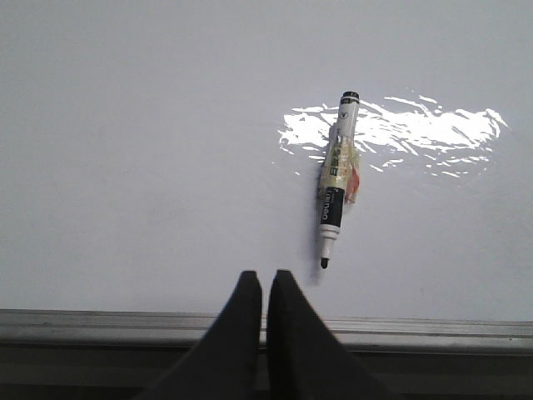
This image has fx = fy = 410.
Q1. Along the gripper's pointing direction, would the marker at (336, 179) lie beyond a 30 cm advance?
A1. No

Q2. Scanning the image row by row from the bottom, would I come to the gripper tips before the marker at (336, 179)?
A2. Yes

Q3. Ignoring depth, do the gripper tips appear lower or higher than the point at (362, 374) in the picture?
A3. Higher

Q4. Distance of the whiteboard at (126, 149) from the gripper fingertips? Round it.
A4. Roughly 10 in

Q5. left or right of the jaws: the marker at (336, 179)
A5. Right

